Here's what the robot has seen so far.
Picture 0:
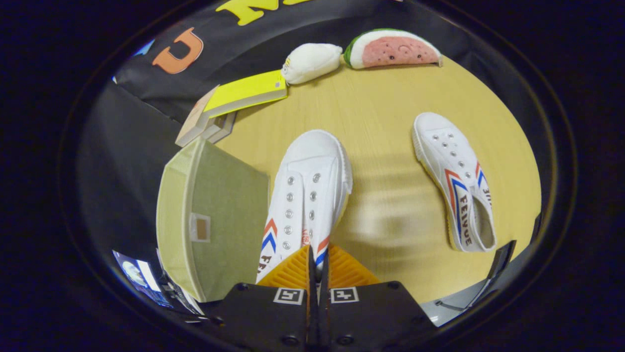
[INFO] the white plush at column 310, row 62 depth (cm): 32.1
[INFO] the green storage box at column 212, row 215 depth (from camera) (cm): 17.9
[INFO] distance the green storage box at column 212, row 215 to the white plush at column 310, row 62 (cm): 45.1
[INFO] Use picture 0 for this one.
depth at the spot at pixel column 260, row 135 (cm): 40.1
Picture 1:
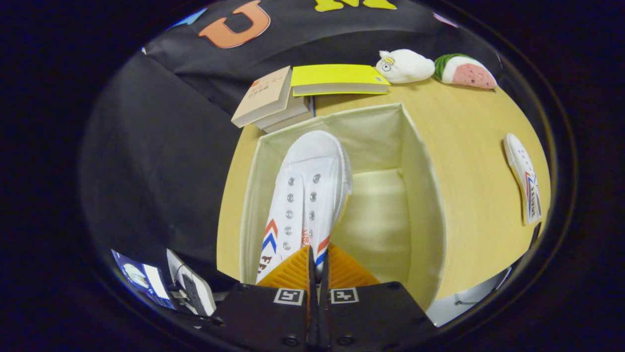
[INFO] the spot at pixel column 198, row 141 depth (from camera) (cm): 69.1
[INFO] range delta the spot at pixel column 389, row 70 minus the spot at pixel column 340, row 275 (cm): 24.1
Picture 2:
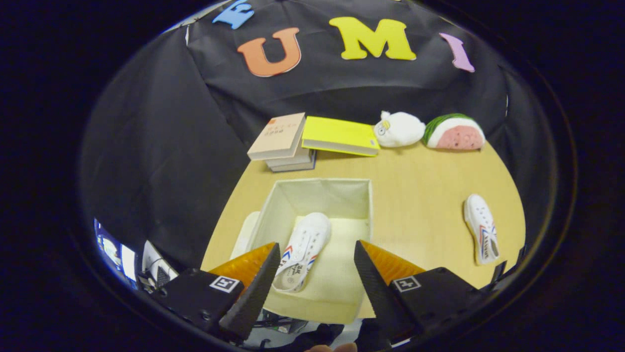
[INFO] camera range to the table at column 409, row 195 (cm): 38.9
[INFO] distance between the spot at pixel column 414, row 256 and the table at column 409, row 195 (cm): 19.8
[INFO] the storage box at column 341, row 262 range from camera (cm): 30.1
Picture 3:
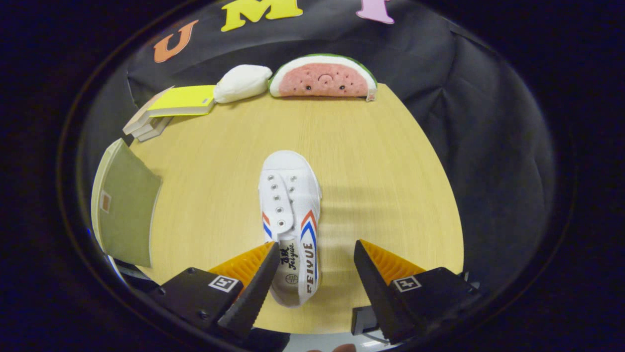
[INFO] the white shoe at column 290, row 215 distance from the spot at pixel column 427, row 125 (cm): 90.3
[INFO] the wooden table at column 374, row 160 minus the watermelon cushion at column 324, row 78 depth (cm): -5.9
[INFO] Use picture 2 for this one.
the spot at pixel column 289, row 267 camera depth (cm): 27.2
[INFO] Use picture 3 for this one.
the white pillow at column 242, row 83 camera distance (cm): 35.0
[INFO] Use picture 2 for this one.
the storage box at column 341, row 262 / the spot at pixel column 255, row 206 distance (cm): 34.4
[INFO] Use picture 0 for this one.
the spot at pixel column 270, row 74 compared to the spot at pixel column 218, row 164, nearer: spot at pixel column 218, row 164
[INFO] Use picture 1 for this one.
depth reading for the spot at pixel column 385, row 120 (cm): 16.8
